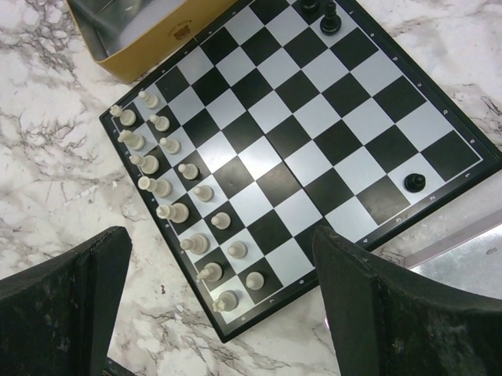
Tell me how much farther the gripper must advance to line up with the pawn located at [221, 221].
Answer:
3.8 inches
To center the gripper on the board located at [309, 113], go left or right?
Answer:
right
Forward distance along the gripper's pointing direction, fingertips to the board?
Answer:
6.9 inches
